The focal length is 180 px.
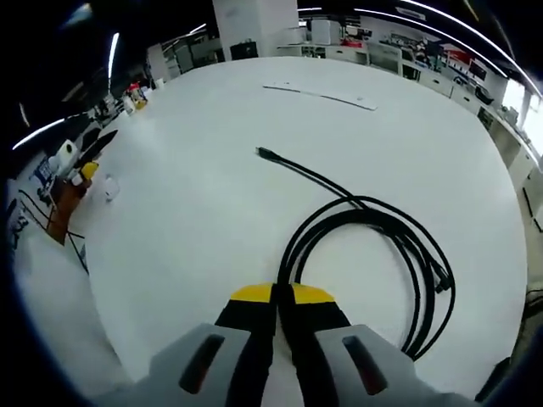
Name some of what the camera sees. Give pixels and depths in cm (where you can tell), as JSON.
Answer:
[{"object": "white table", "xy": [212, 195], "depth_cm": 20.1}, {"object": "black Type-C cable", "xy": [373, 246]}]

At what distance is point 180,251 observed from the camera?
0.531ft

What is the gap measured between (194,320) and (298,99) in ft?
1.367

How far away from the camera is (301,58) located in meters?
0.778

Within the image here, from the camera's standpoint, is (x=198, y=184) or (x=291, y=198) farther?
(x=198, y=184)

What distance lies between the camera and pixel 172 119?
39.0 cm

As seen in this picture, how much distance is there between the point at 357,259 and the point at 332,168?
112 millimetres

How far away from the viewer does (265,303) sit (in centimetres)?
8.8

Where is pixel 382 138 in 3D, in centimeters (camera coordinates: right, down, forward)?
(15.9, -10.9, 23.7)

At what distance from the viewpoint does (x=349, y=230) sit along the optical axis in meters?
0.156

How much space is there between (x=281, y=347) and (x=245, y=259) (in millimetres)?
83

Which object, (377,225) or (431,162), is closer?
(377,225)

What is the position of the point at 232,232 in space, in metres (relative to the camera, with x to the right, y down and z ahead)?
(-0.049, 0.025, 0.170)

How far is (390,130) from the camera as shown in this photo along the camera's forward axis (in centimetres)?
25.1

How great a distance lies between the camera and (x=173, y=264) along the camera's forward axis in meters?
0.154

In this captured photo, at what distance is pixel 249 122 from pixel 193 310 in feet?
0.977

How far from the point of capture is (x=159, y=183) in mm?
229
